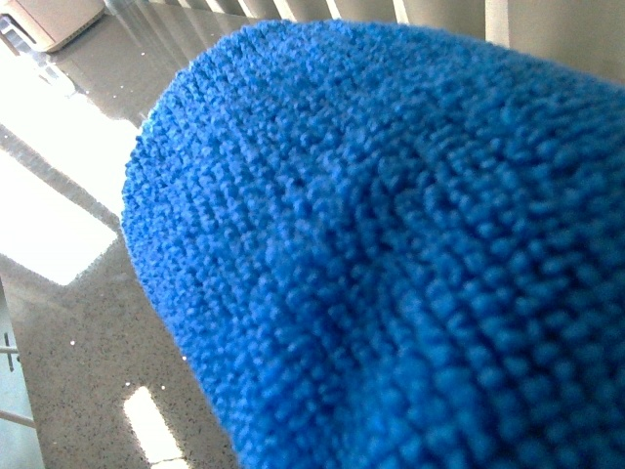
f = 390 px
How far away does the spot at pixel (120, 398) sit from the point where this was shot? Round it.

39 cm

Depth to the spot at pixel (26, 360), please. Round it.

47 cm

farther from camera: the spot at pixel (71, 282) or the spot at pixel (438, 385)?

the spot at pixel (71, 282)

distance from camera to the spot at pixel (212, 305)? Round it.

7 cm

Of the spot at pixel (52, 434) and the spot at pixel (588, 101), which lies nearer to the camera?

the spot at pixel (588, 101)

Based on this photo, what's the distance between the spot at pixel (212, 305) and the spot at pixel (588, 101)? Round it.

7 cm

